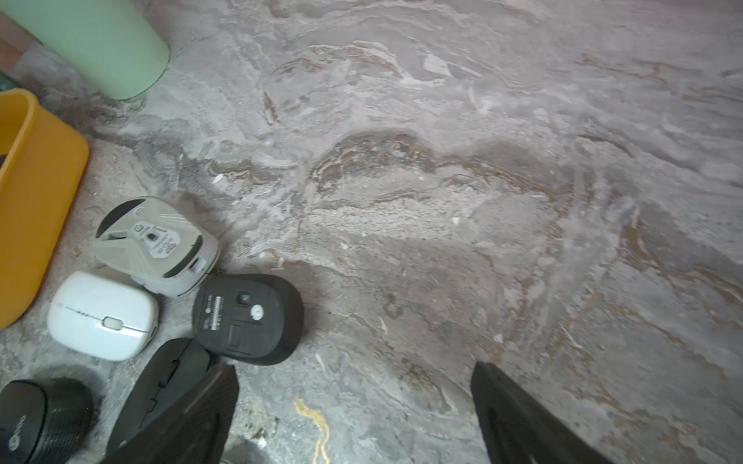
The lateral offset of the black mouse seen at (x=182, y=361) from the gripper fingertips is 13.5 centimetres to the left.
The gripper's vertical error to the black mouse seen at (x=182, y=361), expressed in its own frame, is 8.6 centimetres down.
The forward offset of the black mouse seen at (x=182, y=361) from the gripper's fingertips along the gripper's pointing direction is 7.2 centimetres.
